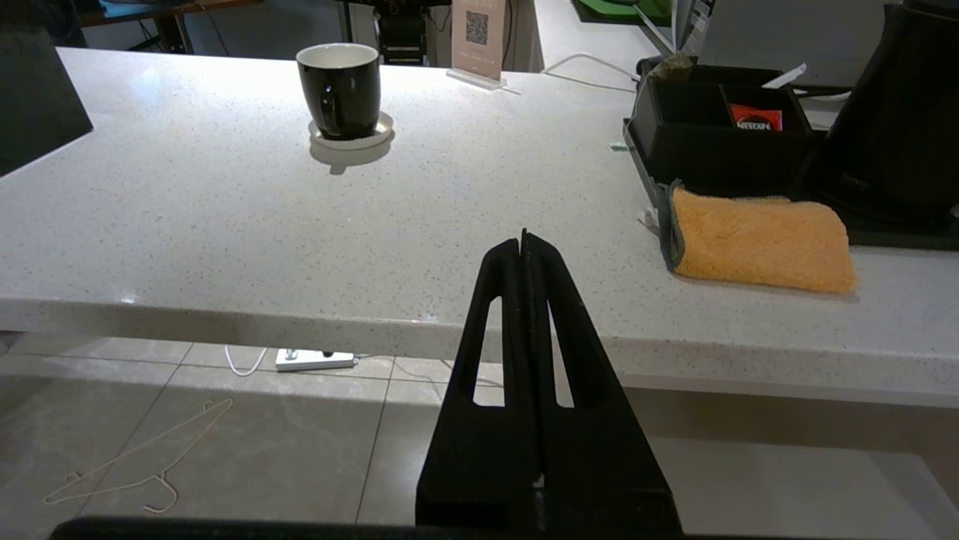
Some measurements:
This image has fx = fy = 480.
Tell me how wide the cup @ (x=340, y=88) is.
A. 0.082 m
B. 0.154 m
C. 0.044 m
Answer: A
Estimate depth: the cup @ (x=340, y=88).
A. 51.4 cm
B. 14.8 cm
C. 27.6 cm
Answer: A
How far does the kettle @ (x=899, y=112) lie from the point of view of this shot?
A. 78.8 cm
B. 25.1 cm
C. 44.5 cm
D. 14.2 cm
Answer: C
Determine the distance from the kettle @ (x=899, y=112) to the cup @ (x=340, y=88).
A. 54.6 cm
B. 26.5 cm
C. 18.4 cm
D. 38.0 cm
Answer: A
